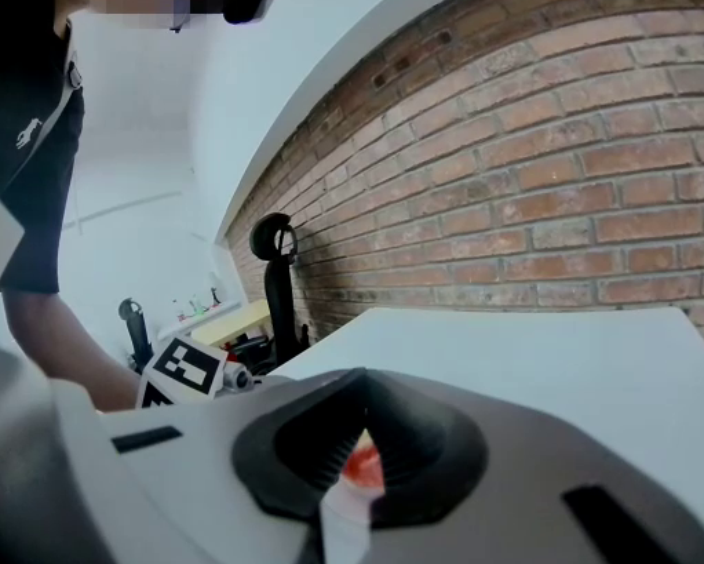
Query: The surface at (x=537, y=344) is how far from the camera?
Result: Maybe 0.261 m.
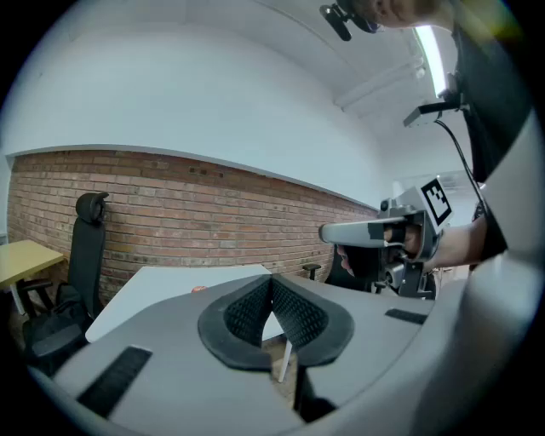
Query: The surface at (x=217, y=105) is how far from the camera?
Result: Maybe 0.630 m.
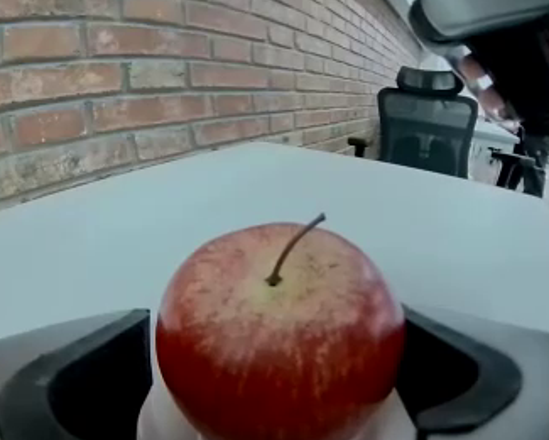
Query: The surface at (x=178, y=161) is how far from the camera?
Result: Maybe 0.441 m.
